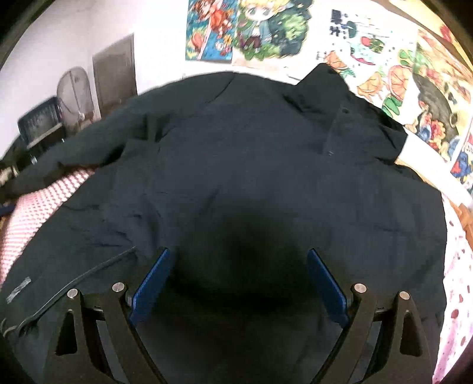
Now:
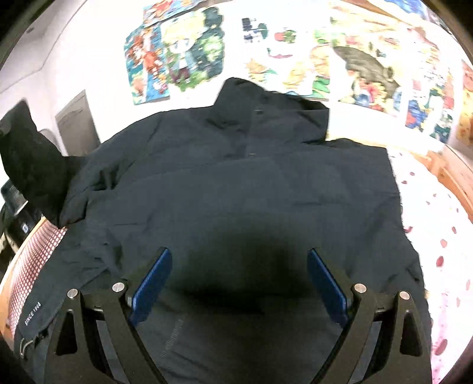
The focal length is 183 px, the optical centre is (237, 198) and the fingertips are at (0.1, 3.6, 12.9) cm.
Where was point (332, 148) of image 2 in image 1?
[400, 174]
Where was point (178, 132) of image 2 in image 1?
[251, 100]
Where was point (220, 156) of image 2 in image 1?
[297, 143]
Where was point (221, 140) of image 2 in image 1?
[301, 126]
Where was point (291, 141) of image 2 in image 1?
[366, 152]
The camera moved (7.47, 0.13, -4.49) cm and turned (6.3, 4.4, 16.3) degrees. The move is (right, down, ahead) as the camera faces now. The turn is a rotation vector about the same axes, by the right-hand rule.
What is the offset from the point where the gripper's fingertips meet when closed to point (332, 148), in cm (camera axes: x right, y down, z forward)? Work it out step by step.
In image 1: (400, 174)
Lens distortion: too large to triangulate
Depth by eye ≈ 25.8 cm
Right of the camera ≈ 15.2 cm
Down from the camera ≈ -8.1 cm
From the fingertips = (right, down, depth) - fingertips = (15.2, -8.1, 25.8) - (0.1, 3.6, 12.9) = (15.1, -11.7, 12.9) cm
Between the fingers? no
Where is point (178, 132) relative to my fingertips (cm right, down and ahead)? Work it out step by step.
In image 1: (251, 100)
Lens distortion: too large to triangulate
Depth by eye ≈ 30.0 cm
Right of the camera ≈ -10.6 cm
Down from the camera ≈ -11.9 cm
From the fingertips = (right, down, depth) - fingertips = (-10.6, -11.9, 30.0) - (0.1, 3.6, 12.9) = (-10.7, -15.5, 17.1) cm
Between the fingers? no
